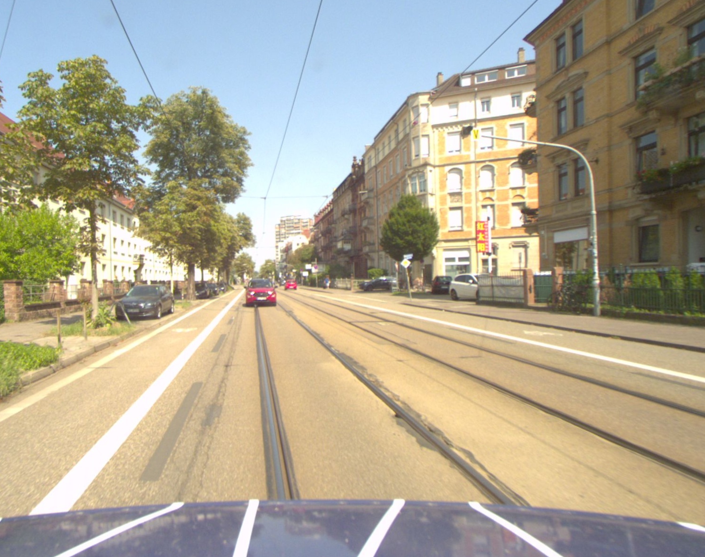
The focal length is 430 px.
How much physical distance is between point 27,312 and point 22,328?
70.3 inches

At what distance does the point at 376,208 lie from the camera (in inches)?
2430

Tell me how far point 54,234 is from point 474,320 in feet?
67.2

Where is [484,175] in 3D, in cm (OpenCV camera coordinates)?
(1192, -1006, 4620)

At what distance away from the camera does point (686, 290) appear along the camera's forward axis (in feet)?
45.6

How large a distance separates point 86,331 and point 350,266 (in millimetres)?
65530

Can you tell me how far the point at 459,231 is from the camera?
4624 cm

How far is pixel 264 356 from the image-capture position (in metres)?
8.97

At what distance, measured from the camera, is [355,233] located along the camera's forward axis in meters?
74.1

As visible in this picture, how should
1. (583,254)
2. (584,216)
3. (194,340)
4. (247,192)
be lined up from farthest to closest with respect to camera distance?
1. (247,192)
2. (583,254)
3. (584,216)
4. (194,340)

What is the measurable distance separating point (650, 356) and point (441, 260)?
121ft

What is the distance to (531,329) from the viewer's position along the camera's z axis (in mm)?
13916

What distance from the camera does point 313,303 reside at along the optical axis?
81.9 feet

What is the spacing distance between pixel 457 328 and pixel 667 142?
1429cm

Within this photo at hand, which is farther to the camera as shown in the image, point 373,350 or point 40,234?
point 40,234

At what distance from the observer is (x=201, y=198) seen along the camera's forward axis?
95.1ft

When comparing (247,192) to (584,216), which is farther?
(247,192)

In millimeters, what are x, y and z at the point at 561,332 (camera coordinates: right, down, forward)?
(5485, 1510, 13567)

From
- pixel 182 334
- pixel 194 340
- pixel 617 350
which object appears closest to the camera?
pixel 617 350

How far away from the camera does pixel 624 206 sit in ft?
76.0

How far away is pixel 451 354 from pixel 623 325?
7268 mm

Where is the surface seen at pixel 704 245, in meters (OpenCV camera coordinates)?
(13.55, -1.29, 21.10)

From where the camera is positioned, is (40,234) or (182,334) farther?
(40,234)
